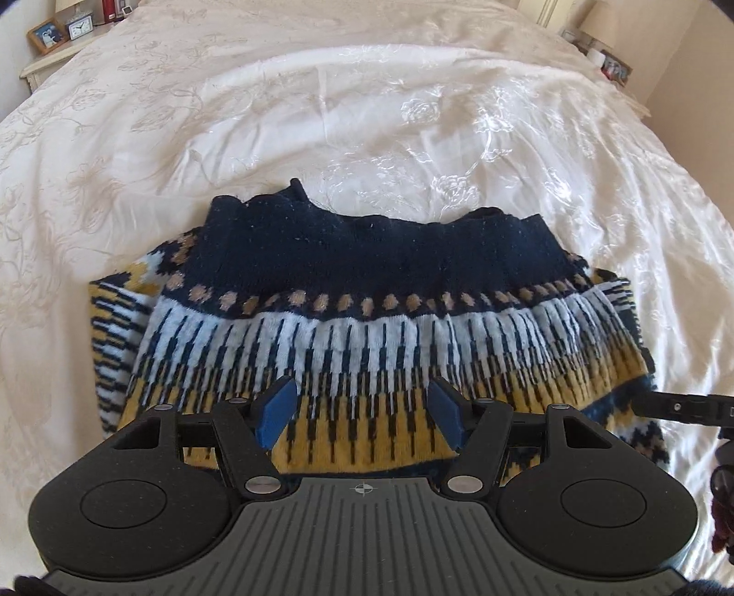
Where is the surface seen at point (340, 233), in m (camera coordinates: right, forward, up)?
(-0.016, 0.234, 0.051)

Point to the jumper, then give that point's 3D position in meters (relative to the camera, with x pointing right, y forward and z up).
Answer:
(358, 321), at (-0.003, 0.205, -0.008)

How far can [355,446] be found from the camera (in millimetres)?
176

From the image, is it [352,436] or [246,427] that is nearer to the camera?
[246,427]

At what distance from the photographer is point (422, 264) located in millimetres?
237

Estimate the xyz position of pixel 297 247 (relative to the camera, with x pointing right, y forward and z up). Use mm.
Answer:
(-43, 220, 39)

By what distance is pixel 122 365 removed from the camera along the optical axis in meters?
0.161

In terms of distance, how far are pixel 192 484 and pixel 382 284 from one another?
180mm

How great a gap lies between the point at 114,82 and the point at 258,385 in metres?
0.552

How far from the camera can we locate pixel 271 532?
1.89 inches

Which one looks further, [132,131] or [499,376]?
[132,131]

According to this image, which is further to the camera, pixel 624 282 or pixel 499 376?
pixel 624 282

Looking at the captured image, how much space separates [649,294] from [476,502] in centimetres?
38.3

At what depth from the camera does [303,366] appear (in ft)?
0.618

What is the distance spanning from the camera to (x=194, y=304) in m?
0.188

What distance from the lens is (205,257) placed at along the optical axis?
20.0 centimetres

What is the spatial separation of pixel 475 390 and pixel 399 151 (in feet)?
0.774

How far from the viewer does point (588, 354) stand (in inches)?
8.56

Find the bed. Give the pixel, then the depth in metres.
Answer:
[367, 115], 0.341 metres
